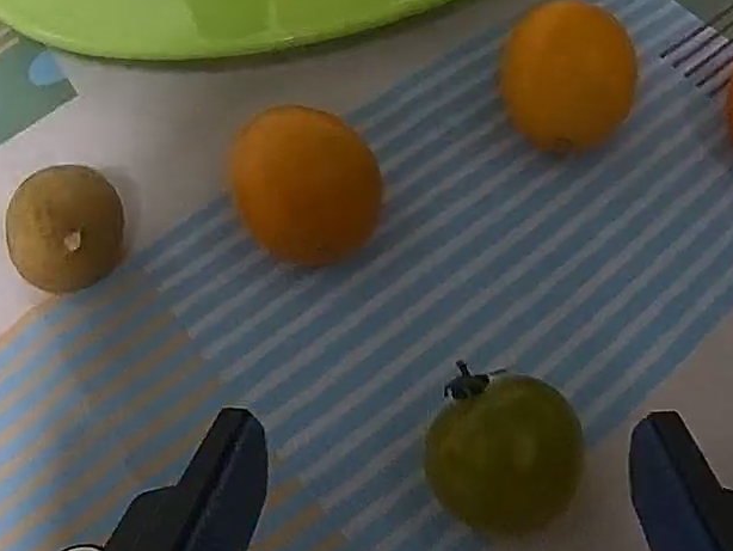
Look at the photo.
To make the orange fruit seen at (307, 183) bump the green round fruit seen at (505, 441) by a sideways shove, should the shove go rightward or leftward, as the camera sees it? Rightward
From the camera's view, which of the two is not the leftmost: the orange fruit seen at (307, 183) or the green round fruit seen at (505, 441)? The green round fruit
